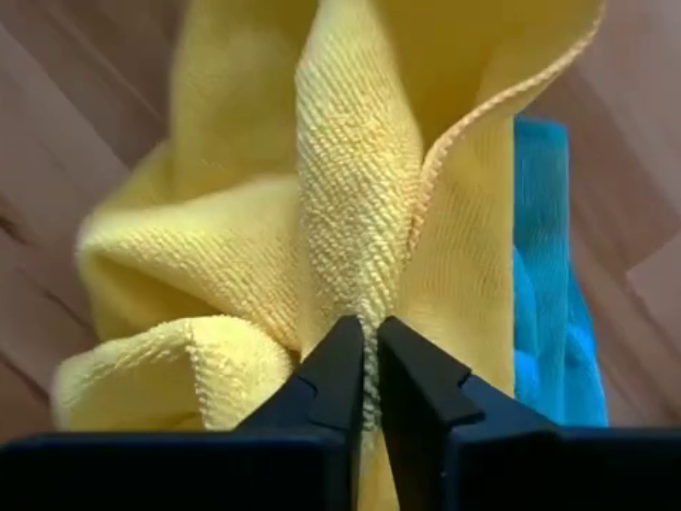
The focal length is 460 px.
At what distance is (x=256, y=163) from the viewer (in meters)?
0.165

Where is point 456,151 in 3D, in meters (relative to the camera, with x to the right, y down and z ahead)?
(0.032, -0.029, 0.127)

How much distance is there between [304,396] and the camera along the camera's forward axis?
66 mm

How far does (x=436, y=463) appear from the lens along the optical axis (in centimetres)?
6.5

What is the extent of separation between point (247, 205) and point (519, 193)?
0.100 metres

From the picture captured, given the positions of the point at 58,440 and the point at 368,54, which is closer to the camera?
the point at 58,440

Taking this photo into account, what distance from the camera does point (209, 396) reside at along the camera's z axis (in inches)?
4.43

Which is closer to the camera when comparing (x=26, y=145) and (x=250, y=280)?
(x=250, y=280)

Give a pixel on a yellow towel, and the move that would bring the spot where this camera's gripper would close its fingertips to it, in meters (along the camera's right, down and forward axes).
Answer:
(335, 213), offset (-0.009, -0.029, 0.005)

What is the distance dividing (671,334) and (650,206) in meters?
0.059

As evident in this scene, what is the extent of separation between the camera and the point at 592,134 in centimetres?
18.9

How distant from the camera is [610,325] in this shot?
0.204 m

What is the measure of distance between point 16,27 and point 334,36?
0.127 meters

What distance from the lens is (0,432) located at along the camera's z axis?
0.186m

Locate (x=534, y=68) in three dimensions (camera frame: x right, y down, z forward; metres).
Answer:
(0.050, -0.049, 0.120)

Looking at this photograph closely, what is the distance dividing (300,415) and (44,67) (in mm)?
175

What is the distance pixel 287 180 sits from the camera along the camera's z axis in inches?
6.19

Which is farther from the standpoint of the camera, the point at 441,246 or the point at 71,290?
the point at 71,290
